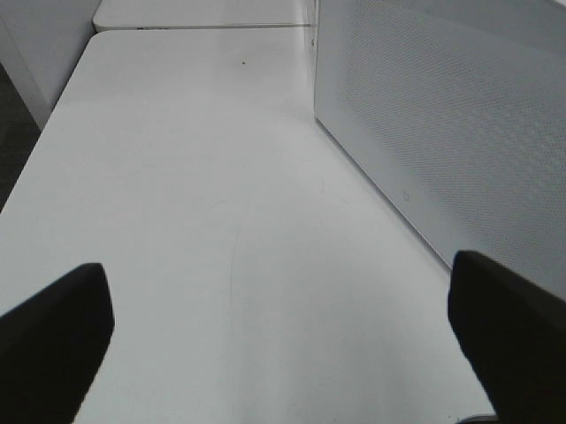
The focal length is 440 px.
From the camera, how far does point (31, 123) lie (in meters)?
0.65

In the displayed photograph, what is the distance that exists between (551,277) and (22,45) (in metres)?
0.60

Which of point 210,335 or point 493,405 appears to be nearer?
point 493,405

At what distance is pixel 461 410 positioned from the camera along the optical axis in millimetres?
323

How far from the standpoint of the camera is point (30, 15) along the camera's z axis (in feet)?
1.80

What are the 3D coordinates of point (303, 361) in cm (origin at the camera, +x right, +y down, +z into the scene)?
(1.8, 13.4, 34.8)

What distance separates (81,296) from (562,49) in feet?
0.84

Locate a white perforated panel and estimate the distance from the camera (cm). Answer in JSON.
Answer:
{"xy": [442, 132], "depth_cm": 34.5}

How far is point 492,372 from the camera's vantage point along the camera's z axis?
0.339ft

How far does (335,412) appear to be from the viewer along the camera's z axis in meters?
0.32

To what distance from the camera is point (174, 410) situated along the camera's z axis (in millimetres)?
327

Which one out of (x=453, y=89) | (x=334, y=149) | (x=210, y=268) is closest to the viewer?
(x=453, y=89)

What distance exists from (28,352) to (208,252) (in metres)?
0.34

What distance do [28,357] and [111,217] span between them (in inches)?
15.27

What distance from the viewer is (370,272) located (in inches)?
15.77

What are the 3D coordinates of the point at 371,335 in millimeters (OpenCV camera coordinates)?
(75, 118, 362)

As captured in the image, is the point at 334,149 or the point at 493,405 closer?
the point at 493,405

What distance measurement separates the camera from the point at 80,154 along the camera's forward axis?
518 millimetres
